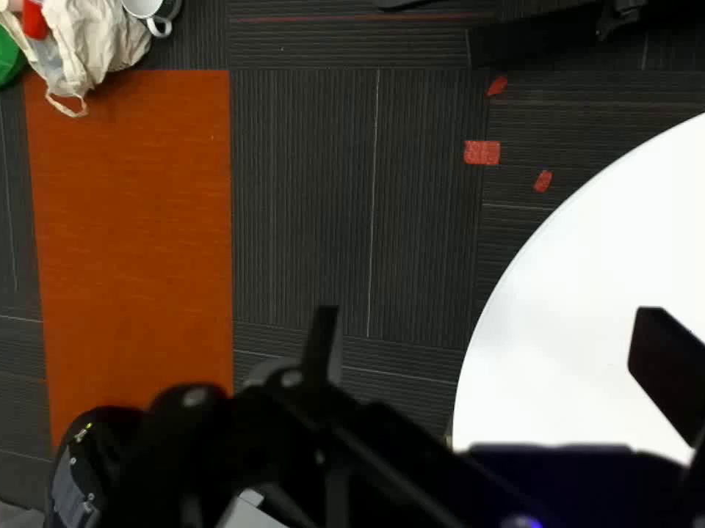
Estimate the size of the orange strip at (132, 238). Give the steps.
Physical span ≈ 91.5 cm
Edges: (125, 72), (140, 405)
Span in the image = √((140 − 125)² + (405 − 72)²) = 333 px
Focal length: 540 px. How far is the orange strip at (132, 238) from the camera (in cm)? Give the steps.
Depth = focal length × physical span ÷ span in the image = 540 × 91.5 ÷ 333 = 148.4 cm
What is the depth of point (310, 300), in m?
1.335
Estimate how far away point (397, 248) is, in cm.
124.3
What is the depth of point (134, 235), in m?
1.451
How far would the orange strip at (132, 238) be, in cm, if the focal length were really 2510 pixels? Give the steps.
Depth = focal length × physical span ÷ span in the image = 2510 × 91.5 ÷ 333 = 689.7 cm
